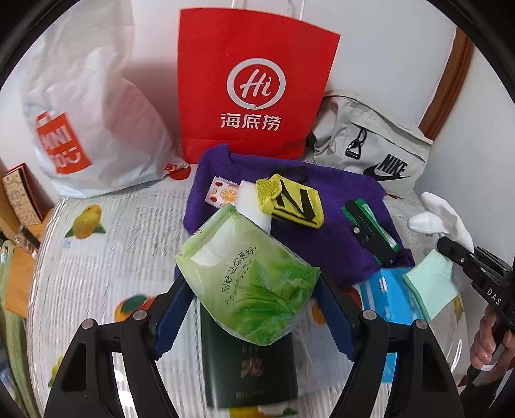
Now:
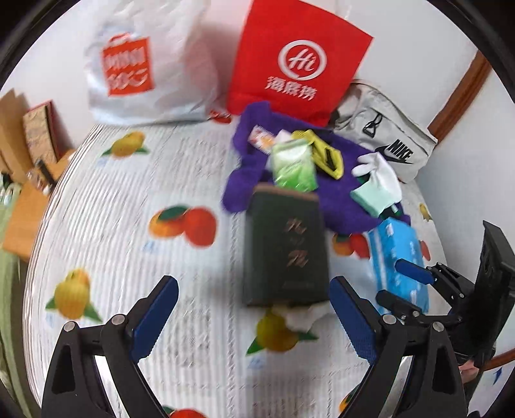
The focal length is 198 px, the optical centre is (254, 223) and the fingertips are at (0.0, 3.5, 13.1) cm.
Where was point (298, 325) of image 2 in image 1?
[269, 412]
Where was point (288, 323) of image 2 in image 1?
[260, 410]
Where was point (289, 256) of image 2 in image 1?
[242, 366]
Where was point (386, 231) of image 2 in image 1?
[380, 286]
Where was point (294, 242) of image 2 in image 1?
[248, 352]
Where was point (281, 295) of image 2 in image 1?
[237, 403]
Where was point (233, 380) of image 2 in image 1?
out of view
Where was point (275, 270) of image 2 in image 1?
[228, 381]
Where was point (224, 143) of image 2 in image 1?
[181, 207]
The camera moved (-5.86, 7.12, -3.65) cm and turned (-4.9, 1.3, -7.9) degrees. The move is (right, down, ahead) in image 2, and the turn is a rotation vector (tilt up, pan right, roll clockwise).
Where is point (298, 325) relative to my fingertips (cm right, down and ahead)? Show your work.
Match in image 1: (269, 412)
Lens distortion: too large to triangulate
Estimated depth ~ 18.7 cm
Right of the camera ~ 4.7 cm
Down from the camera ~ 10.9 cm
From the fingertips = (right, down, depth) - fingertips = (4.7, 10.9, 18.7) - (0.0, 3.5, 13.1) = (4.7, 7.4, 5.6) cm
Between the fingers? no
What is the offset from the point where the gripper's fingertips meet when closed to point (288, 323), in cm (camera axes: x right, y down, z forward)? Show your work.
Match in image 1: (260, 410)
Lens distortion: too large to triangulate
Estimated depth ~ 18.6 cm
Right of the camera ~ 3.6 cm
Down from the camera ~ 10.4 cm
From the fingertips = (right, down, depth) - fingertips = (3.6, 10.4, 18.6) - (0.0, 3.5, 13.1) = (3.6, 6.9, 5.5) cm
Between the fingers? no
